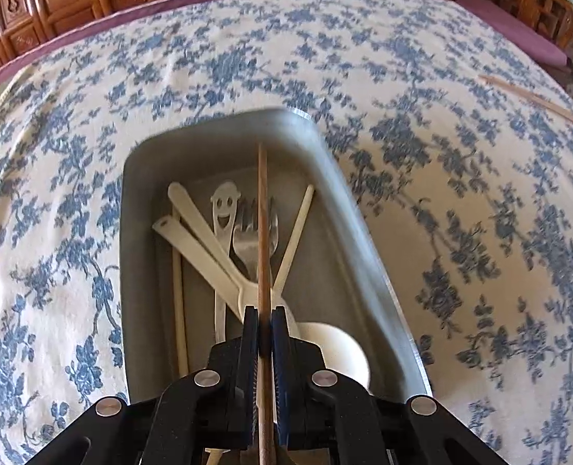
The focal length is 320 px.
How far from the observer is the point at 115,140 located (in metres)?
0.27

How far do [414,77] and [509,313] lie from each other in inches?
10.64

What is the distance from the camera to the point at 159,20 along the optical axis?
1.434 feet

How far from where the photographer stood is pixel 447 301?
0.600ft

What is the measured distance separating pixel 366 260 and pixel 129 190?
140 mm

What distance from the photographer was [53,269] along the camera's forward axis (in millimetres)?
196

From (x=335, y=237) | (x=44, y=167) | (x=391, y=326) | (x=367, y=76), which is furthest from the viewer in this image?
(x=367, y=76)

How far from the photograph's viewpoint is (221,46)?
0.36 metres

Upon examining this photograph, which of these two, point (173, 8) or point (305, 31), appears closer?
point (305, 31)

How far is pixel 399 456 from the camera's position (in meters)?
0.06

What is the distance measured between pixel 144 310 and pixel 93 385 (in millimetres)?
71

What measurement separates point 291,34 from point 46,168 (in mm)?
345

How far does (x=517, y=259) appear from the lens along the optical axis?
0.645 feet

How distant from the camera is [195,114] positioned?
27.9 centimetres

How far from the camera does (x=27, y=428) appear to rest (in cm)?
13.0

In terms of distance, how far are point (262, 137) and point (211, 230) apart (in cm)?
7.3

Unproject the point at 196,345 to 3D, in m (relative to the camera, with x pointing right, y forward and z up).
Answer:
(-0.051, 0.170, -0.065)

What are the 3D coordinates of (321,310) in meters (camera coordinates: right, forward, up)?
(0.021, 0.183, -0.046)

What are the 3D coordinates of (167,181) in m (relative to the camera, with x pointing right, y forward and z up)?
(-0.084, 0.214, 0.037)

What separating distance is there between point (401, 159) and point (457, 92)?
157 millimetres

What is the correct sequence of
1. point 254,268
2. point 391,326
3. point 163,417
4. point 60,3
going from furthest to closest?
point 60,3
point 254,268
point 391,326
point 163,417

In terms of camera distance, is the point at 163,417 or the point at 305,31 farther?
the point at 305,31

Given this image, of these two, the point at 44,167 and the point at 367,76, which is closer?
the point at 44,167
